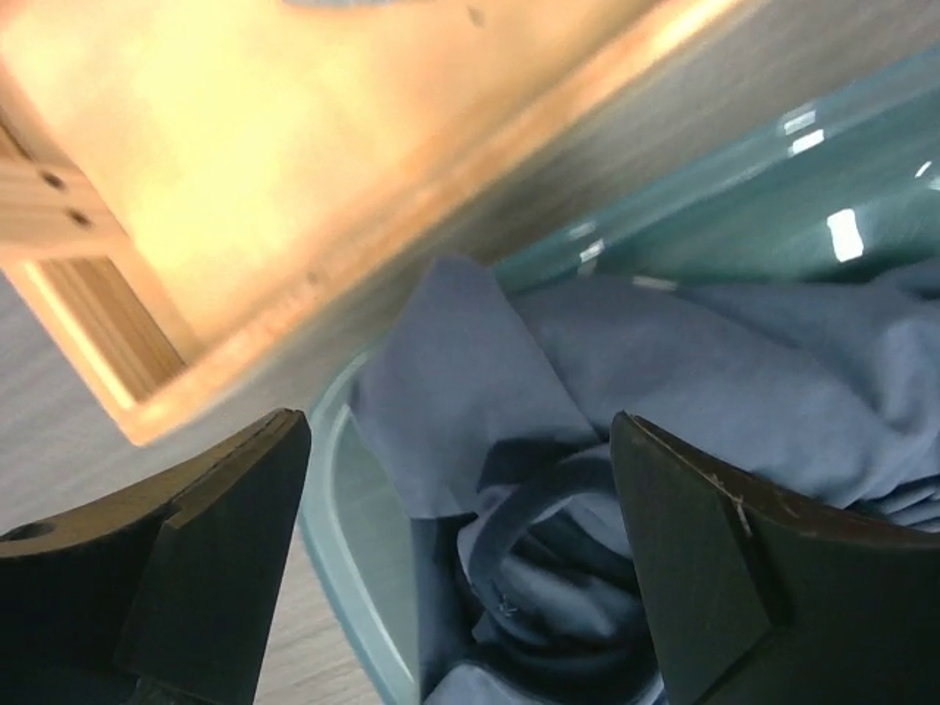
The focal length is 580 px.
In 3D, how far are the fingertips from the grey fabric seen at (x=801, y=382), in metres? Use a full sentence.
From the fingertips, the distance to the grey fabric seen at (x=801, y=382) comes to 0.12 meters.
